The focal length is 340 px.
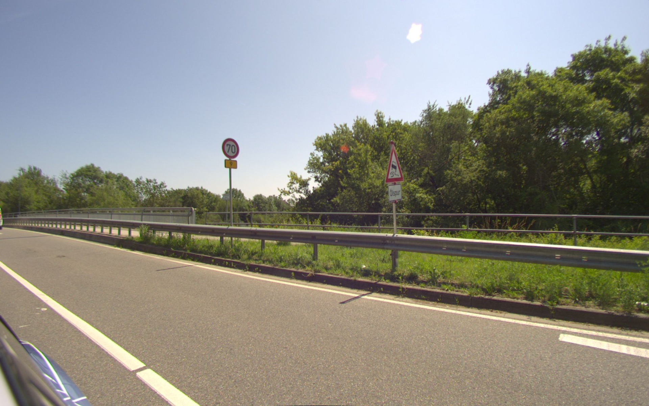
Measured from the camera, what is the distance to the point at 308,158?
34016mm

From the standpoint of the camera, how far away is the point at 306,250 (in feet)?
30.9

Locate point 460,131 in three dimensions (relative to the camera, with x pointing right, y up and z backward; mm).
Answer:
(9338, 4541, -22382)

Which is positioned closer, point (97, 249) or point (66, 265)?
point (66, 265)

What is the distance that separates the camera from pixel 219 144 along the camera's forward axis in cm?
983

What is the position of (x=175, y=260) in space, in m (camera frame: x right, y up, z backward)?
(-4.18, -1.66, -9.79)

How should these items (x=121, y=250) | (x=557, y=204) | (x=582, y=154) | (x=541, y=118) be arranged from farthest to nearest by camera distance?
(x=541, y=118), (x=582, y=154), (x=557, y=204), (x=121, y=250)

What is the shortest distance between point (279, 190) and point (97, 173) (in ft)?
139

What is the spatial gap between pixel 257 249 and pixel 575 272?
7.15 m

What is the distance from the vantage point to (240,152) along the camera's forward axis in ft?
32.7

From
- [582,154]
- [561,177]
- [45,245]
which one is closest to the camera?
[45,245]

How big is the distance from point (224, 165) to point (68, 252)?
7247mm

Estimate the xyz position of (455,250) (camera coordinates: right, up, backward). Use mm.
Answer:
(2352, -823, -5827)

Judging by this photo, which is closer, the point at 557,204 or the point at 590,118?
the point at 557,204

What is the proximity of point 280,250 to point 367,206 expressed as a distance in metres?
12.8

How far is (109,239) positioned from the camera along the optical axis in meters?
14.8

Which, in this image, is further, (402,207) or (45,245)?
(402,207)

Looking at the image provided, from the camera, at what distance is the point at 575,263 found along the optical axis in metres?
4.97

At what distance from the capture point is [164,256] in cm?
1084

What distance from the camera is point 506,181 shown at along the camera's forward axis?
18026mm

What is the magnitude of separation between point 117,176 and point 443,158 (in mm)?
55178

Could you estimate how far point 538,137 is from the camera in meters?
19.1

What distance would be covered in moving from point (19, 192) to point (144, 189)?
17799 mm
